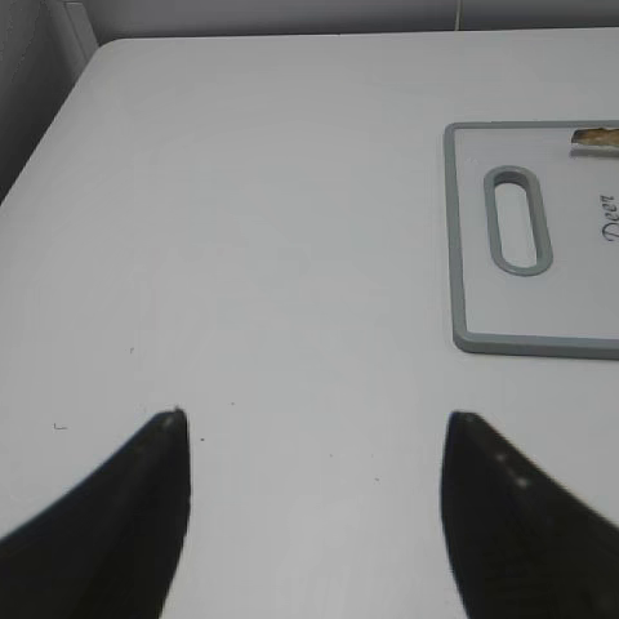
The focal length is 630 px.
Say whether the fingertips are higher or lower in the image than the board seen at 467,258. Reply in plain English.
The fingertips are lower in the image.
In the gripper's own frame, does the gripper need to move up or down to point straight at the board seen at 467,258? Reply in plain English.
To aim directly at the board seen at 467,258, the end effector must shift, in its own frame, down.
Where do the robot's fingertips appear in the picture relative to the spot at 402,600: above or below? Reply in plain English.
In the picture, the robot's fingertips are above the spot at 402,600.
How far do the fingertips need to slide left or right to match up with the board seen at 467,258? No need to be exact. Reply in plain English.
The left/right displacement of the board seen at 467,258 relative to the tool tip is 11 centimetres right.
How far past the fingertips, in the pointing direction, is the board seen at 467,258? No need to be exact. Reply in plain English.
Counting only the direction the gripper points, the board seen at 467,258 is ahead of the jaw tips by 32 centimetres.
